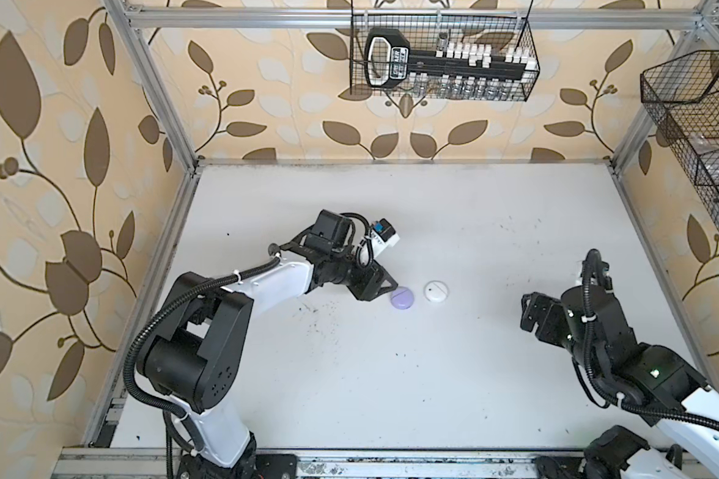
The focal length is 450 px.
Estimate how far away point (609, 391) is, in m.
0.560
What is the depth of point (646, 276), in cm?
101.0
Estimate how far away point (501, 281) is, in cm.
100.0
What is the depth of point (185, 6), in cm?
93.7
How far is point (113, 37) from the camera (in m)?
0.940
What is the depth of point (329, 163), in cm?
123.1
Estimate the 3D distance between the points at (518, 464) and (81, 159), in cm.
95.8
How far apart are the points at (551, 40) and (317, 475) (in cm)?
97.5
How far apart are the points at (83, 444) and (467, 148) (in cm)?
106.8
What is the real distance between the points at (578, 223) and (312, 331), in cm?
68.2
